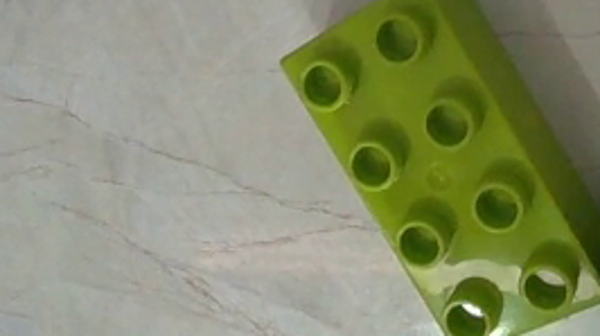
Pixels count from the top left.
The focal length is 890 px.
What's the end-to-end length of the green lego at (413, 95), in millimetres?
63 millimetres
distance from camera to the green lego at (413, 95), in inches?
5.9 inches
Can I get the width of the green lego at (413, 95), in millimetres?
34 millimetres
